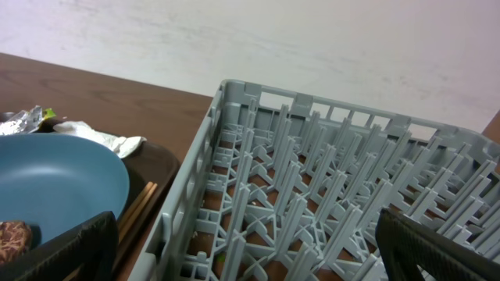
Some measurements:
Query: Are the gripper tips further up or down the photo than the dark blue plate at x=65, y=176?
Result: Down.
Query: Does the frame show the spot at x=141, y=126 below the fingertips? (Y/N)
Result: N.
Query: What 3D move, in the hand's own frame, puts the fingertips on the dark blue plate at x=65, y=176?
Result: Left by 21.8 cm / down by 9.3 cm / forward by 18.0 cm.
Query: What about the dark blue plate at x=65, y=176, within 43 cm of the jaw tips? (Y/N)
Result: Y.
